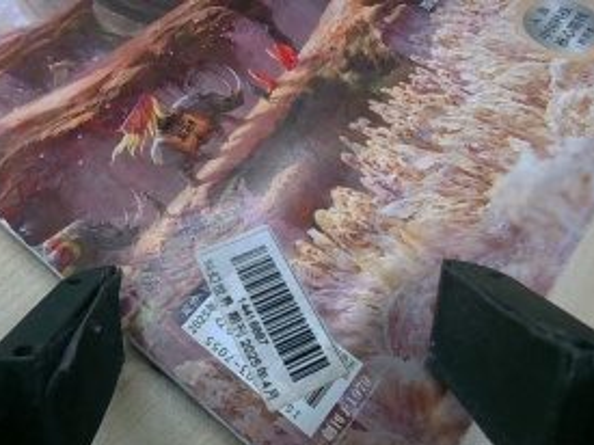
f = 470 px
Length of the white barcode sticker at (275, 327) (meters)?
About 0.04 meters.
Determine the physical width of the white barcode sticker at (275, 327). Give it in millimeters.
Somewhere near 20 millimeters.
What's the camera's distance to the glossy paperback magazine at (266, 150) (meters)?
The camera is 0.13 meters from the glossy paperback magazine at (266, 150).
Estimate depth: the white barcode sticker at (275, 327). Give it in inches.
Roughly 4 inches.
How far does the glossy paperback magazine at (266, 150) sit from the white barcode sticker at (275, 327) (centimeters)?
Around 5 centimeters, point to point.
